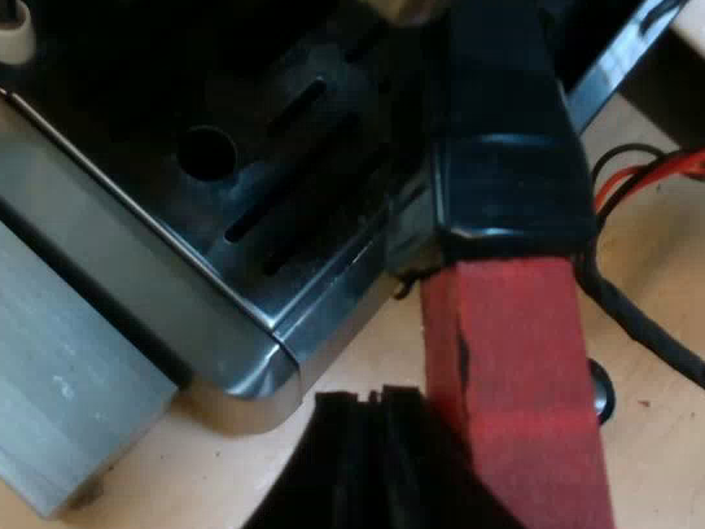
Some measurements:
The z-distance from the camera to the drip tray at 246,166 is 255 millimeters.
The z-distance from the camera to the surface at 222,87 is 261 millimeters.
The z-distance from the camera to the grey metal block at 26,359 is 226 millimeters.
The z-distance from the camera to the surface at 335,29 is 281 millimeters.
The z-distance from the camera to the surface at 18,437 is 219 millimeters.
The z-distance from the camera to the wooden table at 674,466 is 330 millimeters.
